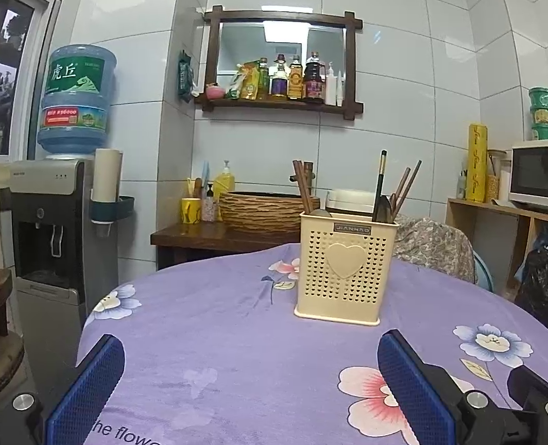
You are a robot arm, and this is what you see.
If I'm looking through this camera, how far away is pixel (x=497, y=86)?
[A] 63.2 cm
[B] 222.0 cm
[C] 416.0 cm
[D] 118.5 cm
D

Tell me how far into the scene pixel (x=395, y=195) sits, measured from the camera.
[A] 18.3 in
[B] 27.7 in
A

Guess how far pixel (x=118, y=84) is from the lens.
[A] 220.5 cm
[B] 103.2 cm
B

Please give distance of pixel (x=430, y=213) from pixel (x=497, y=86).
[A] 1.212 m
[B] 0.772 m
B

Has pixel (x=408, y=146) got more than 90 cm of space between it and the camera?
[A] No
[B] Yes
B

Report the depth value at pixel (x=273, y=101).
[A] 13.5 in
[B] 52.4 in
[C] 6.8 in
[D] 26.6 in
B

